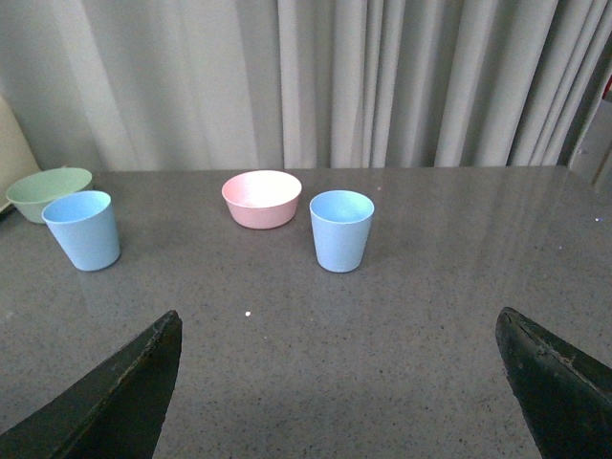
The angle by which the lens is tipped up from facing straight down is 57°.
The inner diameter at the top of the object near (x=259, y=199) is 11.7 cm.
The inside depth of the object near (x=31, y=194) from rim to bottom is 2.6 cm.
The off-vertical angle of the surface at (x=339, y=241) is 9°.
